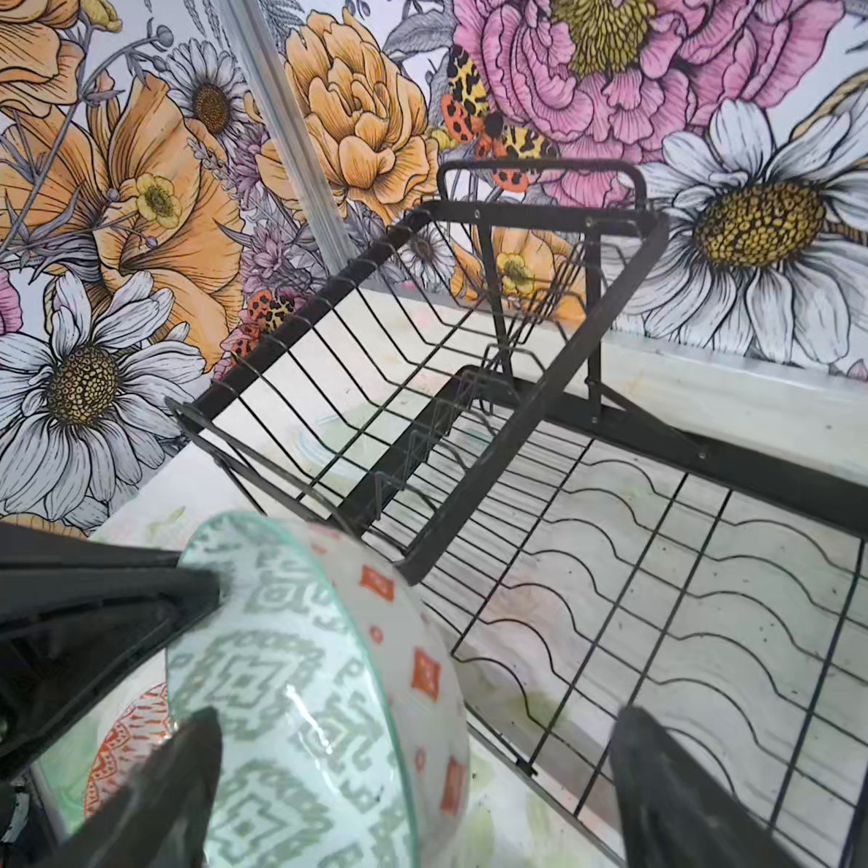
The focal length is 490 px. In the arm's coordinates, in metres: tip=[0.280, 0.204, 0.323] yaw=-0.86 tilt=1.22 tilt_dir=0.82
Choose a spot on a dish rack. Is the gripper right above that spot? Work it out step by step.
Dish rack: at (629, 561)
Going straight down, the gripper lands at: (427, 751)
Gap right in the image: about 0.098 m
Gap up in the image: about 0.186 m
Image right, in the arm's axes = (cos(yaw), sin(yaw)) = (cos(-0.86), sin(-0.86)) = (0.652, -0.758)
Image up, in the arm's axes = (-sin(yaw), cos(yaw)) = (0.758, 0.652)
Move = gap right * image right + gap up * image up = 0.098 * (0.652, -0.758) + 0.186 * (0.758, 0.652) = (0.205, 0.047) m
Goal = tip + move = (0.280, 0.204) + (0.205, 0.047) = (0.485, 0.251) m
Distance to move = sqrt(0.205^2 + 0.047^2) = 0.210 m
Lined up (within 0.02 m)? 0.210 >= 0.02, so no
